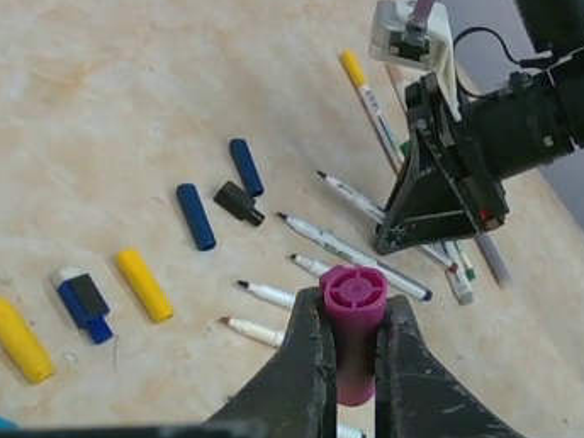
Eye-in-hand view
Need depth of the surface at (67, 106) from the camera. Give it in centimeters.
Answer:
40.2 cm
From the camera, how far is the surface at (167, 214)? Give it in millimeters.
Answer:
399 mm
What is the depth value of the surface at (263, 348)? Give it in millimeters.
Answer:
383 mm
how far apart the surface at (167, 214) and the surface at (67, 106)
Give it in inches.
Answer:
3.4 in
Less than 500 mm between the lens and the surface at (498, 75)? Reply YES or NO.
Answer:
NO
